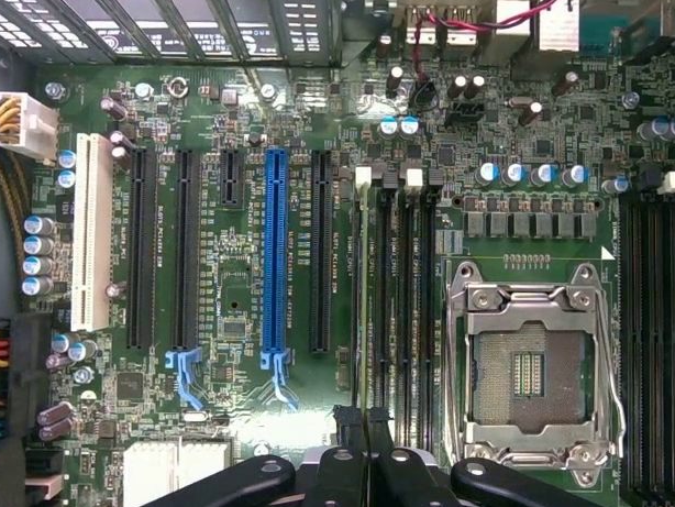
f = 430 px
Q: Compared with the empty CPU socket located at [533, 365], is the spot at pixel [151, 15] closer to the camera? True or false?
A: true
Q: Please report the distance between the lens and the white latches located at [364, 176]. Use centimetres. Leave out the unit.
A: 18.5
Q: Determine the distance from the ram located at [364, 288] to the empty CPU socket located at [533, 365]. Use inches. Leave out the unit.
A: 3.3
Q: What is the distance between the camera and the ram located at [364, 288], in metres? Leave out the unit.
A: 0.198
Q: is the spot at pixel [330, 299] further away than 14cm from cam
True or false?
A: true
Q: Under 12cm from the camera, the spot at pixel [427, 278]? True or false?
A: false
